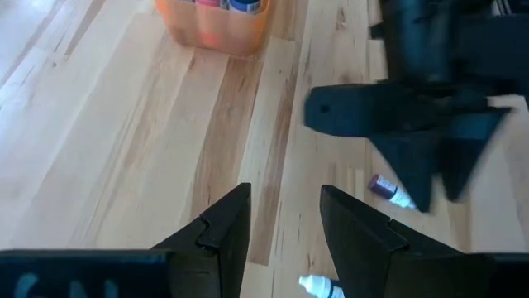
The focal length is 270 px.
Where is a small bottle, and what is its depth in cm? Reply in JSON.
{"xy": [381, 186], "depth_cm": 27.1}
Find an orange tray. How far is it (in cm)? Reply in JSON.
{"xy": [213, 28], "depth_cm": 30.5}
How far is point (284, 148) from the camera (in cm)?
29.4
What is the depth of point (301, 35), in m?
0.367
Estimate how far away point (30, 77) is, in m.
0.293
